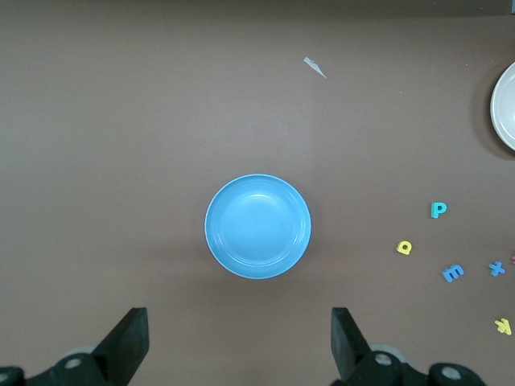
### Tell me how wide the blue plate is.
19.7 centimetres wide.

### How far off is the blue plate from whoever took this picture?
Roughly 59.7 centimetres from the viewpoint.

